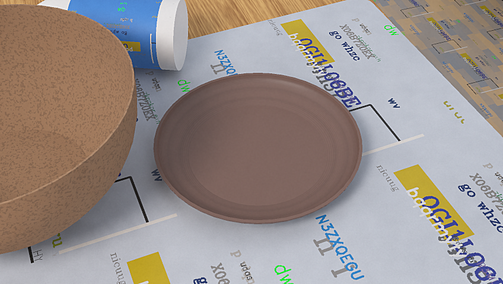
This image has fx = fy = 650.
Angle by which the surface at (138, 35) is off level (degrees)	58°
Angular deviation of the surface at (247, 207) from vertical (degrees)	73°
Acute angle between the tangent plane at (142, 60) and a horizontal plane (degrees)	76°
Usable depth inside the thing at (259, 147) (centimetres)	1.4 cm
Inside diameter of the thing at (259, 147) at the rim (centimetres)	15.9 cm
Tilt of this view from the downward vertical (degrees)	44°
